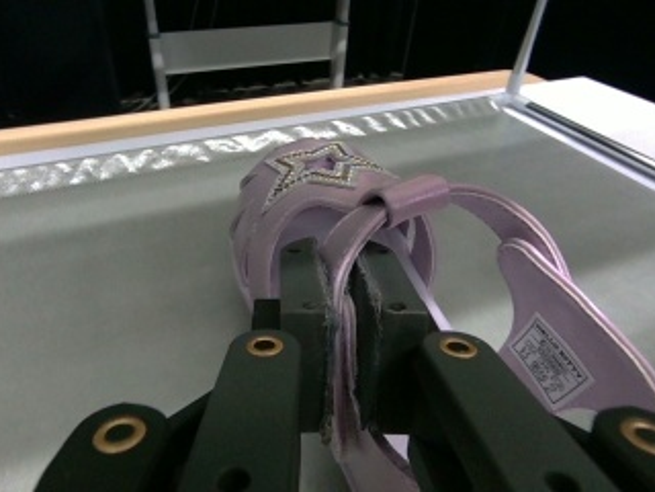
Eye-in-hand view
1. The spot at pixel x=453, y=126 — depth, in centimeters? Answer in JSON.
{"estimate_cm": 35.2}
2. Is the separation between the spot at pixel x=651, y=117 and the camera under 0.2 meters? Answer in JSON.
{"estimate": false}
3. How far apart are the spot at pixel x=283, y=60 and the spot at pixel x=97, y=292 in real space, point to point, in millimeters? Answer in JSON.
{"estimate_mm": 1440}
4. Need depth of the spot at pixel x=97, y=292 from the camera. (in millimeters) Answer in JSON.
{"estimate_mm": 195}
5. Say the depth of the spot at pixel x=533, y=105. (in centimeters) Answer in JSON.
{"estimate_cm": 38.3}
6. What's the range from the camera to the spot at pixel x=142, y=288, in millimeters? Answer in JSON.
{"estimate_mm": 199}
